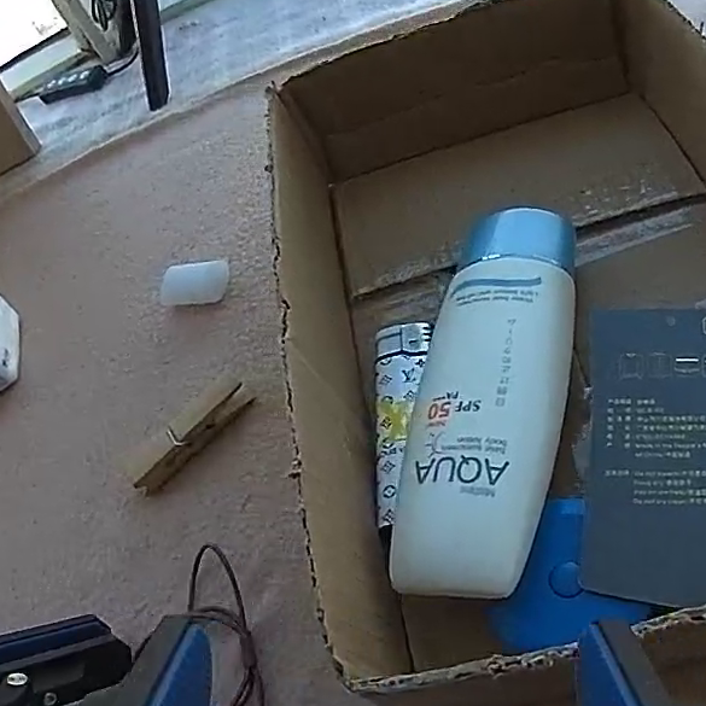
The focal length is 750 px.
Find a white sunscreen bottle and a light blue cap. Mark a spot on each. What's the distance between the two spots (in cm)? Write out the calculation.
White sunscreen bottle: at (483, 431), depth ≈ 20.8 cm
Light blue cap: at (509, 234), depth ≈ 25.2 cm
Gap across the image ≈ 7.1 cm
Depth gap = 25.2 - 20.8 = 4.4 cm
Distance = √(gap across the image² + depth gap²) = √(7.1² + 4.4²) = 8.4 cm
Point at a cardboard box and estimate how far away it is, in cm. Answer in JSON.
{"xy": [577, 99], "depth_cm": 31.2}
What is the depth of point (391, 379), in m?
0.257
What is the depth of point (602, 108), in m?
0.310
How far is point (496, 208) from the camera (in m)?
0.297
